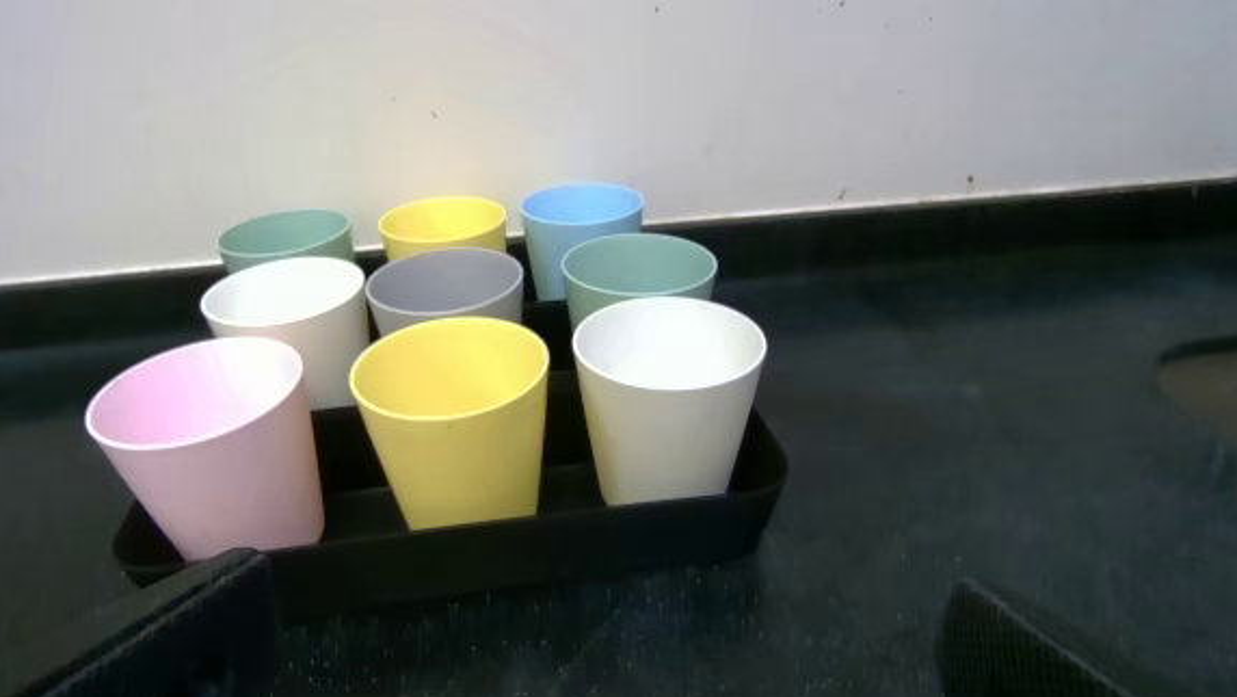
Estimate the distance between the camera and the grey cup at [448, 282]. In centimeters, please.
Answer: 36.8 centimeters.
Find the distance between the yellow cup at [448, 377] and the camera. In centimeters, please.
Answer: 30.2 centimeters.
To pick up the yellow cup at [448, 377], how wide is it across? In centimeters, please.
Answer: 6.4 centimeters.
